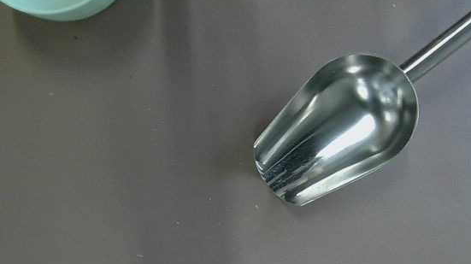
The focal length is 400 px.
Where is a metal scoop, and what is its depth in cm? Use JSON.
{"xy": [350, 120], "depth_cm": 33.9}
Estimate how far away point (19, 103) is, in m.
0.375
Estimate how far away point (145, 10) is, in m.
0.371
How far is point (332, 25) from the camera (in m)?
0.364
